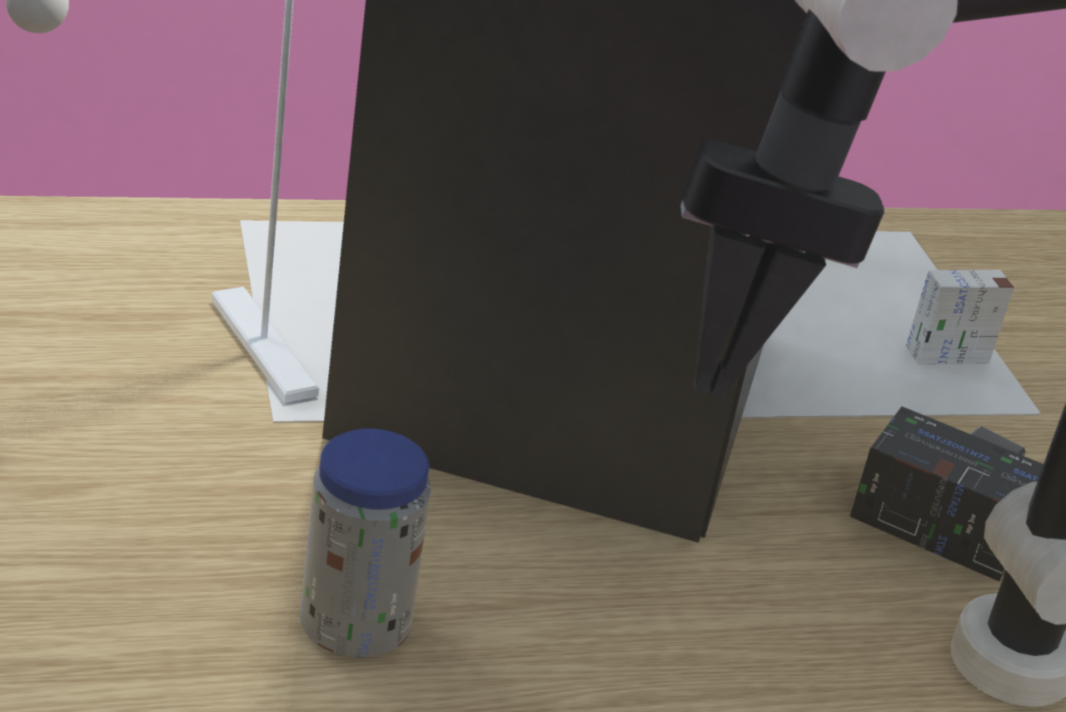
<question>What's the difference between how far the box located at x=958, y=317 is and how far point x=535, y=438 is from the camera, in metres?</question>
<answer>0.25 m</answer>
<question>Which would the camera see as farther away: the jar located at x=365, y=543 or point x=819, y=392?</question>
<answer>Point x=819, y=392</answer>
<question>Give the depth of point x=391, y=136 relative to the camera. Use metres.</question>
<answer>1.34 m</answer>
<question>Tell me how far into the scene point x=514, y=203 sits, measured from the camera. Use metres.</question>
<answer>1.34 m</answer>
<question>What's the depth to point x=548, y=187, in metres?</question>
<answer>1.33 m</answer>
